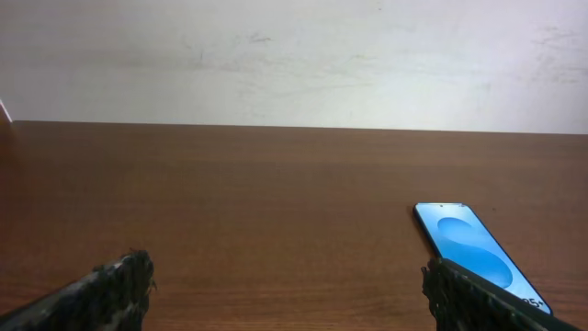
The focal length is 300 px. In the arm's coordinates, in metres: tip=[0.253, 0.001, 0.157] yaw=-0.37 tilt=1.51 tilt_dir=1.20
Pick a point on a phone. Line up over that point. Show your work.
Phone: pixel (462, 240)
Spot straight below the gripper: below the picture
Offset right in the picture ≈ 0.197 m
Offset up in the picture ≈ 0.187 m
Picture right, in the arm's axes = (cos(yaw), sin(yaw)) = (cos(-0.37), sin(-0.37)) = (0.932, -0.362)
Picture up, in the arm's axes = (-sin(yaw), cos(yaw)) = (0.362, 0.932)
Move = offset right × picture right + offset up × picture up = 0.197 × (0.932, -0.362) + 0.187 × (0.362, 0.932) = (0.251, 0.103) m
New position = tip + move = (0.253, 0.001) + (0.251, 0.103) = (0.504, 0.104) m
Length of the move = √(0.251² + 0.103²) = 0.271 m
Lined up to begin with (within 0.02 m)? 0.271 ≥ 0.02, so no
